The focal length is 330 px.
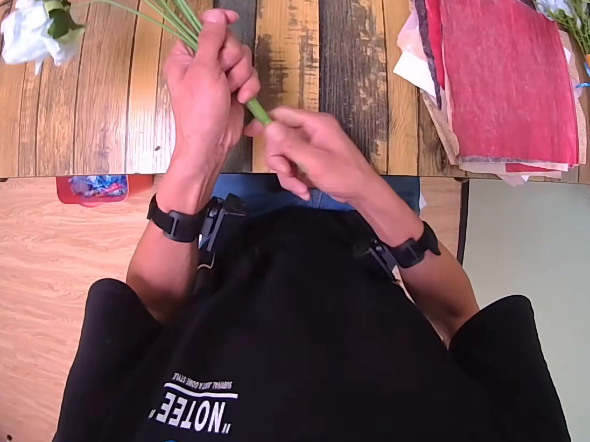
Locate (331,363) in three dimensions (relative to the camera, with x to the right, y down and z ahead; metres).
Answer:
(0.029, 0.114, 0.248)

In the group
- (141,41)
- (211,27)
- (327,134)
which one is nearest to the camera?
(211,27)

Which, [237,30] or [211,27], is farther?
[237,30]

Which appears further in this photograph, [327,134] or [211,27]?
[327,134]

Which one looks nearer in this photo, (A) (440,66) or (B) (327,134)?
(B) (327,134)

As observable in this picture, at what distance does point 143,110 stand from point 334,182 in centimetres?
25.4

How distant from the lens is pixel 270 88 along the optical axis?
14.78 inches

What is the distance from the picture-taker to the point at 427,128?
39.2 centimetres

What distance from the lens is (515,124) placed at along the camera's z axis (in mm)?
386

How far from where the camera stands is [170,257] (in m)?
0.33

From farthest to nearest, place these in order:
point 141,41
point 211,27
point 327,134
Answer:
point 141,41 → point 327,134 → point 211,27

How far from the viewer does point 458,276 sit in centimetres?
37.7

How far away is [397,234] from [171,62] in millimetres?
293

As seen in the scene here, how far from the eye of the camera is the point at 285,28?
363 millimetres

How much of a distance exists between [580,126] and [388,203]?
40.7cm

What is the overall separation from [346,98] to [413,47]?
4.65 inches

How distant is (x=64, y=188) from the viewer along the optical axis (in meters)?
0.86

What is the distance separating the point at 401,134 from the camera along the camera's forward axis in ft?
1.29

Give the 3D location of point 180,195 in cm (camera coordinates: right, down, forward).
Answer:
(-10.5, -2.3, 29.4)

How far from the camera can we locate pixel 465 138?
15.18 inches

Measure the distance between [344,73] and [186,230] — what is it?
0.854 feet

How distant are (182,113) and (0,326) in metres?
1.84

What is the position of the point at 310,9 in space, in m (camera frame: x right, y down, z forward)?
(0.021, -0.267, 0.359)
